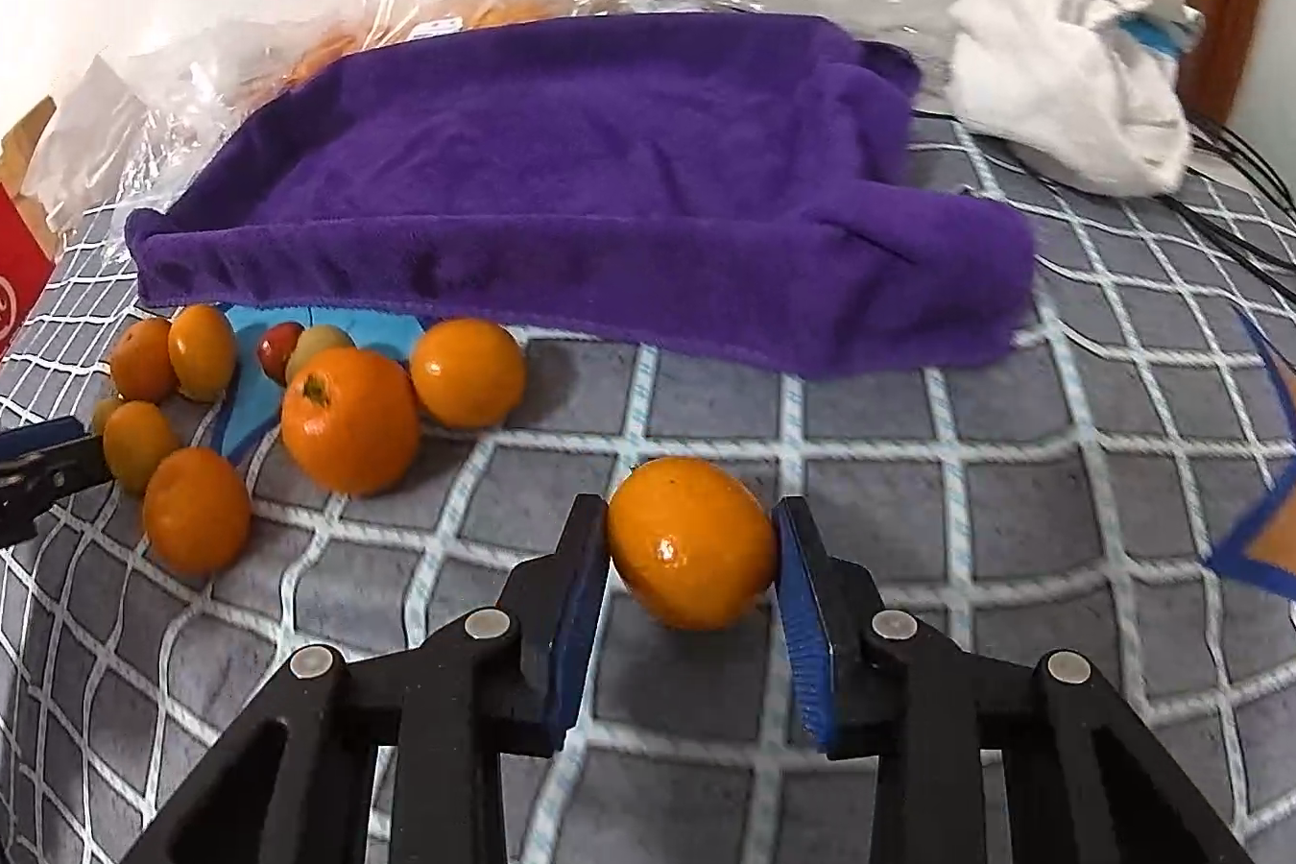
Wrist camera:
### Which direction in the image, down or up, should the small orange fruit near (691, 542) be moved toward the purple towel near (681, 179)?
up

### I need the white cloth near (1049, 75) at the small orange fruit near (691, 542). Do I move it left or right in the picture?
left

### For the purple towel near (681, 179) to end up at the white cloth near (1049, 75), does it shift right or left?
right

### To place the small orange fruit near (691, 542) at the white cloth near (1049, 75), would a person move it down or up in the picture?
up

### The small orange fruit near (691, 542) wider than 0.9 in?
yes

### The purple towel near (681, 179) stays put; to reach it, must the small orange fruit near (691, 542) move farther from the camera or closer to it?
farther

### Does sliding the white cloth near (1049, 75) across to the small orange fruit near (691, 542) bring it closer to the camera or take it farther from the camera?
closer

